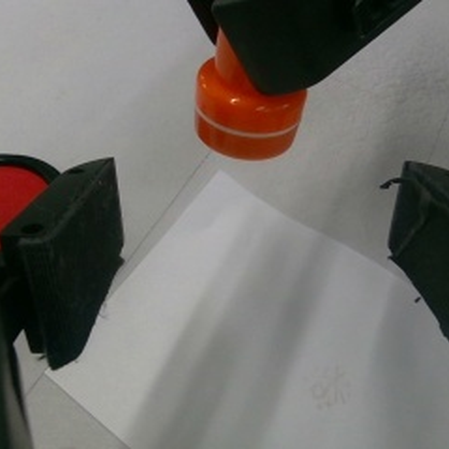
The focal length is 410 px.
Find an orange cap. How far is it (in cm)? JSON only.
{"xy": [246, 118], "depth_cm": 8.8}
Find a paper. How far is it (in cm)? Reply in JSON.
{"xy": [266, 345], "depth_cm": 14.8}
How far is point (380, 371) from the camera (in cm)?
14.4
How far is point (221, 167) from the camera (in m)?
0.189
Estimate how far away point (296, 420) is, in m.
0.136
